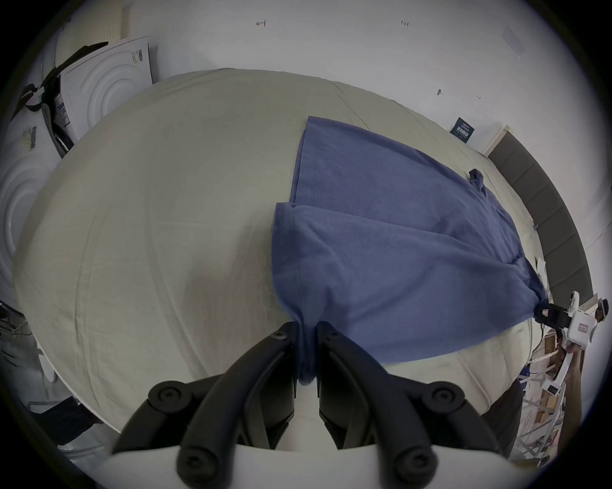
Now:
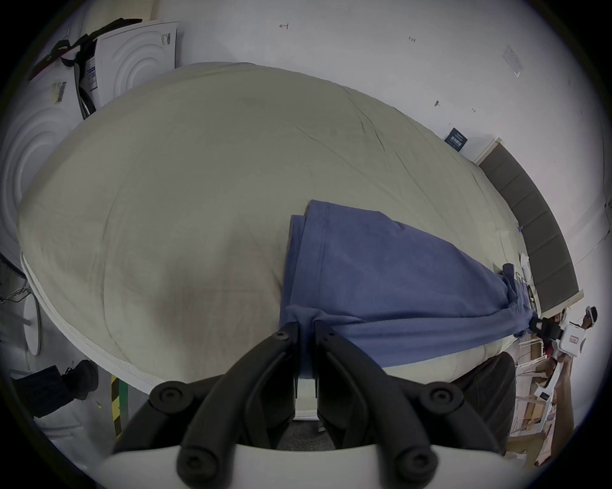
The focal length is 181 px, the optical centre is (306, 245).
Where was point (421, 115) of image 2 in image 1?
[423, 105]
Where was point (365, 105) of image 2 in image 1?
[360, 102]
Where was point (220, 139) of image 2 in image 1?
[162, 197]
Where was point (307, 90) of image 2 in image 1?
[287, 92]
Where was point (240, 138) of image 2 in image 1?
[184, 191]
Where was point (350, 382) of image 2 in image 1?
on the gripper
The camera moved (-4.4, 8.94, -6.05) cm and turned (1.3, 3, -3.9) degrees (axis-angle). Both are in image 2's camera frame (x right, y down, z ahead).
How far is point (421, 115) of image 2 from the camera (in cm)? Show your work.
In image 1: (423, 105)
Lens distortion: too large to triangulate
Estimated depth ~ 78.9 cm
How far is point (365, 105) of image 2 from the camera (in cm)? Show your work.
In image 1: (360, 102)
Lens distortion: too large to triangulate
Estimated depth ~ 50.4 cm
